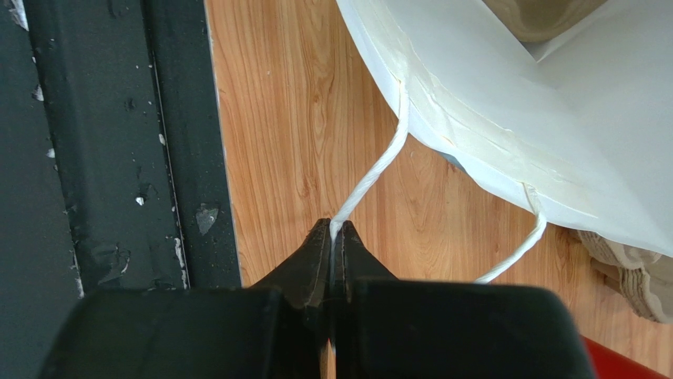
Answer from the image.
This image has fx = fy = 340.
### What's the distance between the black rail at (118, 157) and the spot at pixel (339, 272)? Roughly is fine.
20 cm.

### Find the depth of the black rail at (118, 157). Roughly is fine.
22 cm.

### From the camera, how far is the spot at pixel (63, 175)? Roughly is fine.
21 cm.

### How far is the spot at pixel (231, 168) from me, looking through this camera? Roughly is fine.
25 cm.

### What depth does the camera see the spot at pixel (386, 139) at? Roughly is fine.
30 cm.

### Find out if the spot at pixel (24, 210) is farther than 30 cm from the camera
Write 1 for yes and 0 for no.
0

